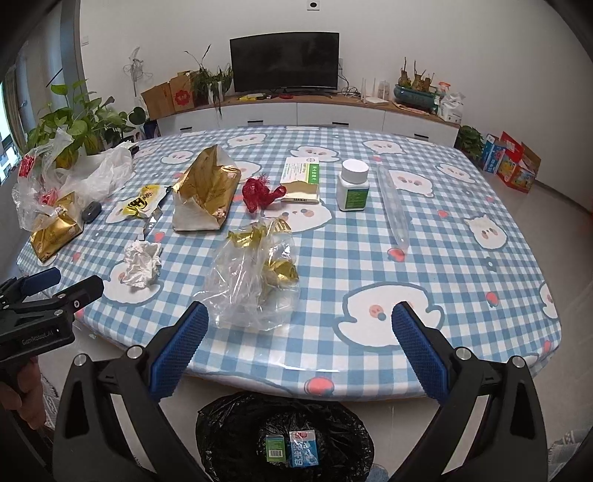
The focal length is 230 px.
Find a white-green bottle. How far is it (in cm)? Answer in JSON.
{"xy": [353, 180], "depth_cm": 29.4}
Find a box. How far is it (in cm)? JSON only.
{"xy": [157, 98], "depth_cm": 116.1}
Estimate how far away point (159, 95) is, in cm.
115.0
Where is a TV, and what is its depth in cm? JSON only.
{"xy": [291, 59], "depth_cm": 114.5}
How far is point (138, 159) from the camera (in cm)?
50.7
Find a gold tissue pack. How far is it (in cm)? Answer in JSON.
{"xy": [204, 191], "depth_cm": 32.4}
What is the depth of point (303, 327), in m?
0.216
